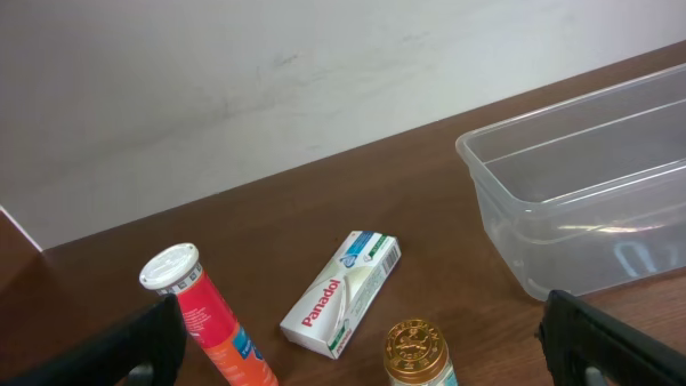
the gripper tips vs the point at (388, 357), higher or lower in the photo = higher
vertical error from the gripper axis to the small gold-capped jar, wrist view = down by 0.110 metres
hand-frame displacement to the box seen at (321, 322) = left by 0.035 metres, then down by 0.153 metres, then forward by 0.139 metres
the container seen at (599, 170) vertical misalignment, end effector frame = down by 0.076 metres
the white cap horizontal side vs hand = left
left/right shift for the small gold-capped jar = right by 0.029 metres
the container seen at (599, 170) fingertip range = 0.348 metres
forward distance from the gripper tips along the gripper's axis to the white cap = 0.090 metres
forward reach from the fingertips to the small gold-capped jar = 0.070 metres
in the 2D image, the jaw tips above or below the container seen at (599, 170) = below
